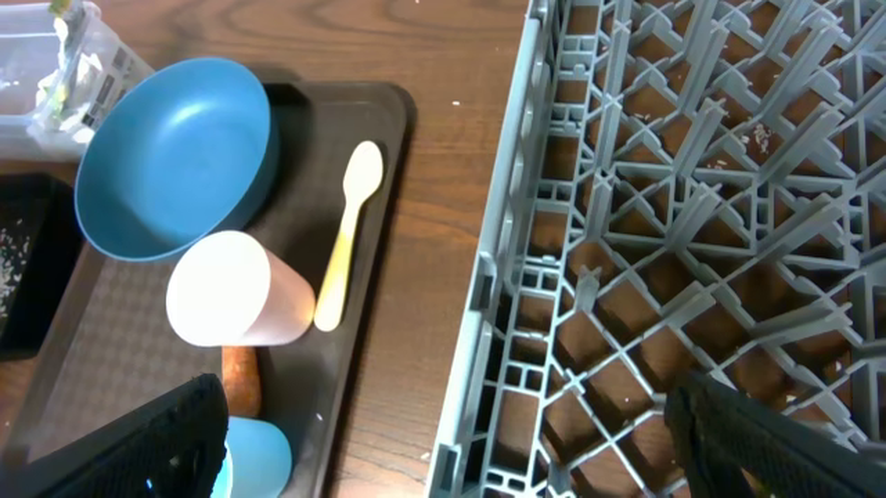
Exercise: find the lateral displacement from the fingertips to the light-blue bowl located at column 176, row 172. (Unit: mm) 264mm to the left
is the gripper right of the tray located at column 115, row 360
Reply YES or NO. YES
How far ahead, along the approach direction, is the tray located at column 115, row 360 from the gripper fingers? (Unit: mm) about 241mm
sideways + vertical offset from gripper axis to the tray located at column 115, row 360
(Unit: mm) 286mm to the left, 182mm down
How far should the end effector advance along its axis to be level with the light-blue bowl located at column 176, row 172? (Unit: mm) about 361mm
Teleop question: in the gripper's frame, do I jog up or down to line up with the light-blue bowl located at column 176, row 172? down
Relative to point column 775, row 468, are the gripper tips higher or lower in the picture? higher
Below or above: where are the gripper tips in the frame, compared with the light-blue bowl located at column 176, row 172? below
